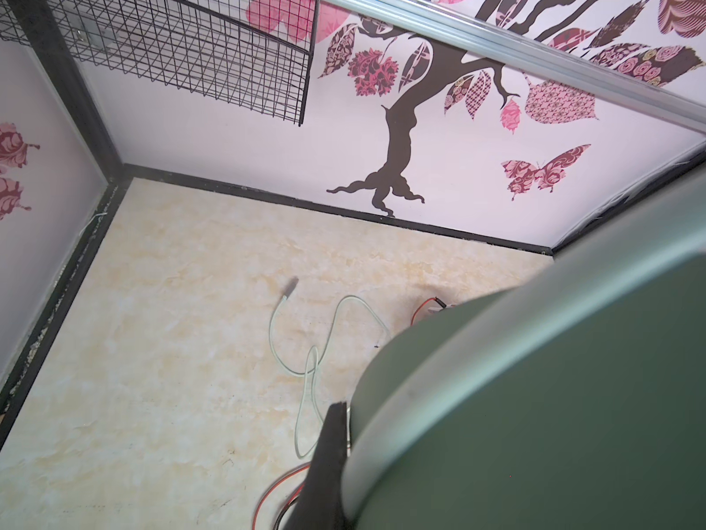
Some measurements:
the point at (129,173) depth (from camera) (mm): 620
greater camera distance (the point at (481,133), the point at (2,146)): point at (481,133)
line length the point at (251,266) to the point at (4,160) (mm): 369
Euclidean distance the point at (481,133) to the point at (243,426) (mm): 669
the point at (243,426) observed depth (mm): 483
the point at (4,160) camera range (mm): 402
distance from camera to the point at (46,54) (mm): 419
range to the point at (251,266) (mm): 602
